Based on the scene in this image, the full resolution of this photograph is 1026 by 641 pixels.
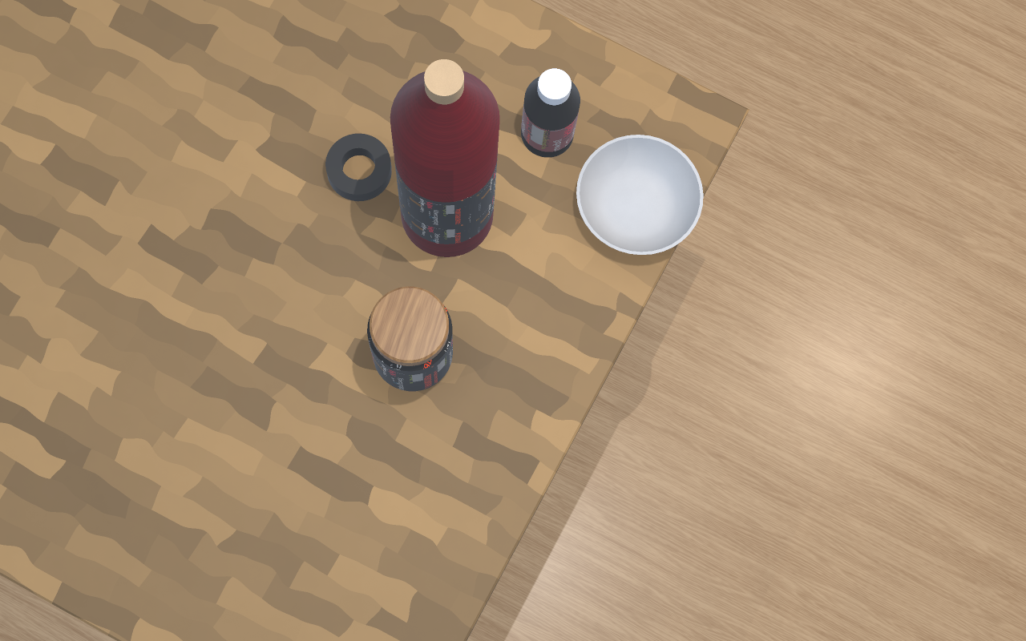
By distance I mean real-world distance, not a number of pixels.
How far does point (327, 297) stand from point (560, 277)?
0.722ft

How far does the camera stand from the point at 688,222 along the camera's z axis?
1394 mm

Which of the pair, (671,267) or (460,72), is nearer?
(460,72)

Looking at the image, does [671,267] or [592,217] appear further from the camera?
[671,267]

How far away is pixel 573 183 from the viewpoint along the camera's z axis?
142.5cm

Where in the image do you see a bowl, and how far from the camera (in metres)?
(640, 195), 1.420 metres

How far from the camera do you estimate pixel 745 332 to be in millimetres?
2180

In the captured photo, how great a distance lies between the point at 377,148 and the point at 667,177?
278 millimetres

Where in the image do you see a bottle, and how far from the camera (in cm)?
(550,114), 134.4 cm

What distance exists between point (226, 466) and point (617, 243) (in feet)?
1.36

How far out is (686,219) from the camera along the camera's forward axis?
139.9cm

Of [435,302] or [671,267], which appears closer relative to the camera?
[435,302]

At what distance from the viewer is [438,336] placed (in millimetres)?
1270

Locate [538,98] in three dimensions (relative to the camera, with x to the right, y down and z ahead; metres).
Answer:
(0.023, -0.201, 1.341)

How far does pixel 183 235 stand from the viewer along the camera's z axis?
139.8 centimetres

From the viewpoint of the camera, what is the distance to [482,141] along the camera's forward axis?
46.16 inches

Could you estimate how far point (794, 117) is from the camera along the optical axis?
2270 mm

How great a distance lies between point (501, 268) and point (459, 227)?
0.303ft

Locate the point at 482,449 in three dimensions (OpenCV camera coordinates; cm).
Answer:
(-2.7, 11.8, 135.5)
